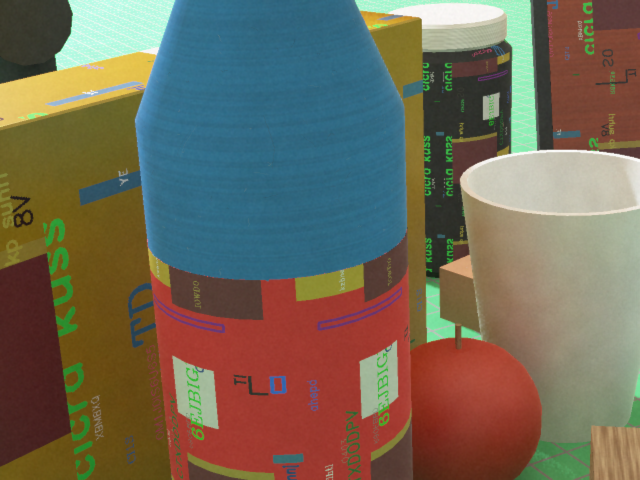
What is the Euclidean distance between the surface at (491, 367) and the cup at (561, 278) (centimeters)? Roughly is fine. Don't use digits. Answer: Five centimetres
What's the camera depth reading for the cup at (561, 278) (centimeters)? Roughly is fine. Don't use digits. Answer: Forty-eight centimetres
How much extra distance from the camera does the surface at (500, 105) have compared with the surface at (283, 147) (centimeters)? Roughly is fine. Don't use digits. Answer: Thirty-six centimetres
